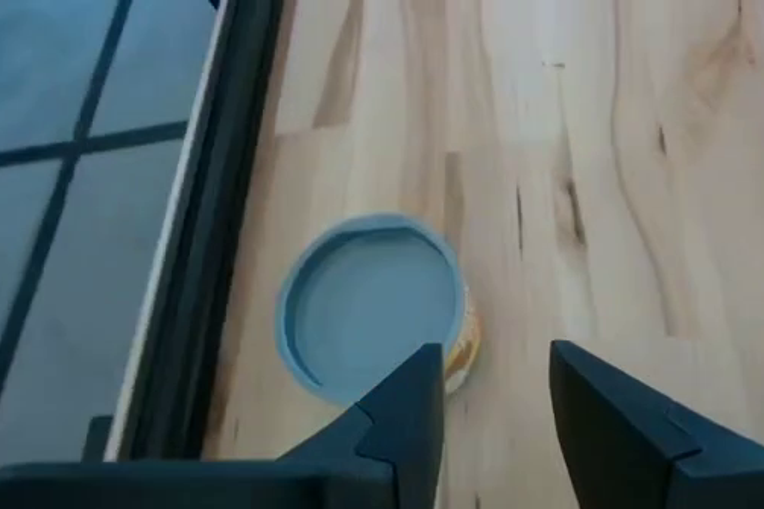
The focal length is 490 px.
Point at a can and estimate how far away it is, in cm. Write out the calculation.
Position in the image: (375, 297)
Edge pixels: (275, 319), (471, 296)
Span in pixels = √((471 - 275)² + (319 - 296)²) = 197 px
Physical span ≈ 6.5 cm
Distance = focal length · physical span / span in pixels = 490 · 6.5 / 197 = 16.2 cm
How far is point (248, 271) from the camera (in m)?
0.214
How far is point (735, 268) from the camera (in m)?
0.167
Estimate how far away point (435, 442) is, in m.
0.087
